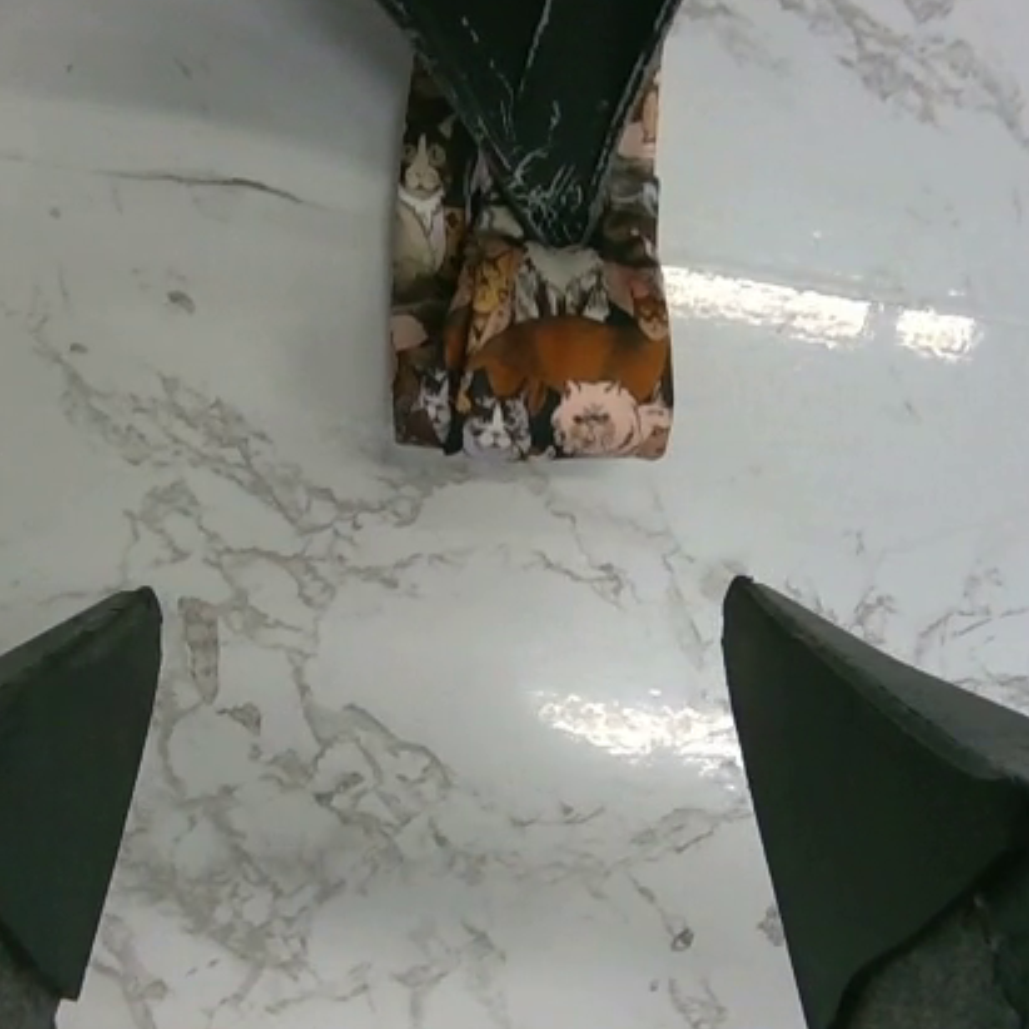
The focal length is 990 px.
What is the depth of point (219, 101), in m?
0.24
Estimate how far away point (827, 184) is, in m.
0.26
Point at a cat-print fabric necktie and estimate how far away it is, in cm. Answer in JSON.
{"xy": [529, 346], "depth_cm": 21.1}
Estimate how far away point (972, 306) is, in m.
0.26
